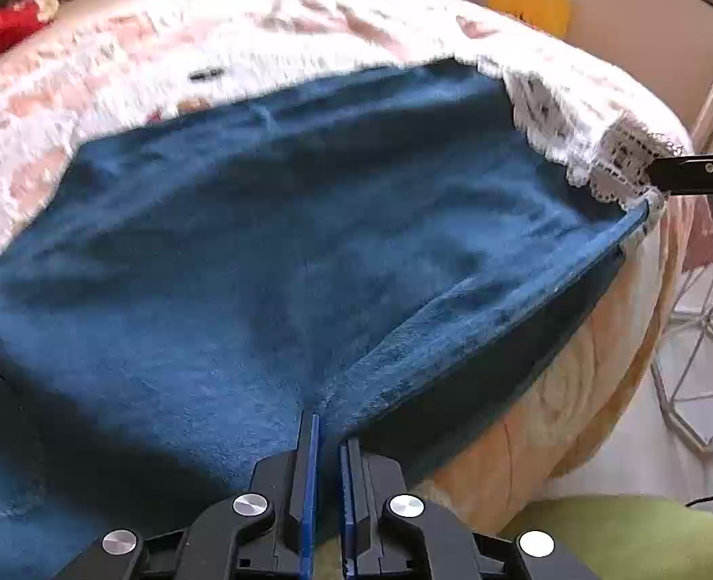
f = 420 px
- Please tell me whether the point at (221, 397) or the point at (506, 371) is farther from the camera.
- The point at (506, 371)
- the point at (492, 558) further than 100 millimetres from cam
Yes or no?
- No
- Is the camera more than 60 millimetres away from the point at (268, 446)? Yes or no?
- Yes
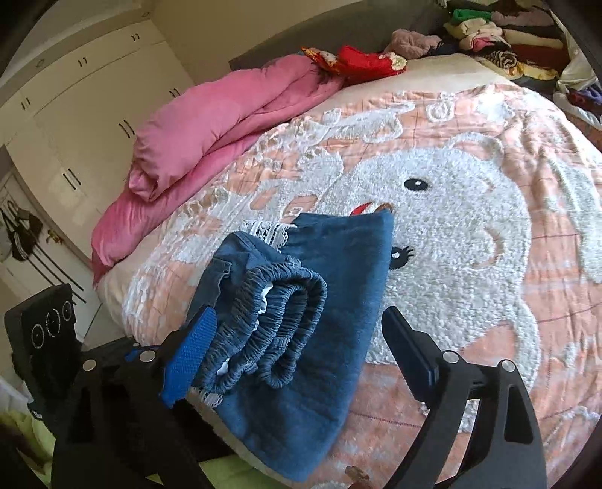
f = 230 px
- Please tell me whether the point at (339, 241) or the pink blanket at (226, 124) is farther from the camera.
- The pink blanket at (226, 124)
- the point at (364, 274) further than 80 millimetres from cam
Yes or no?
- Yes
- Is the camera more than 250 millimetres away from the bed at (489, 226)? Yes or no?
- No
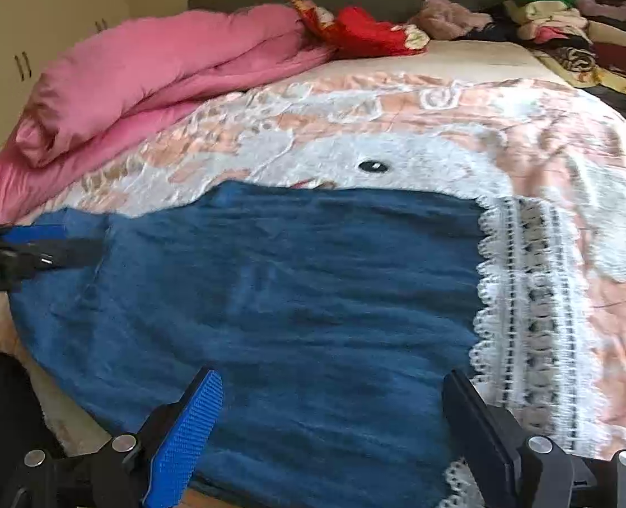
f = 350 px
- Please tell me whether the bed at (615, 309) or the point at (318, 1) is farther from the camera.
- The point at (318, 1)
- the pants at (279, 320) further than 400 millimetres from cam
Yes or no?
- No
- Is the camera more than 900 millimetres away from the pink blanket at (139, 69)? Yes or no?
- No
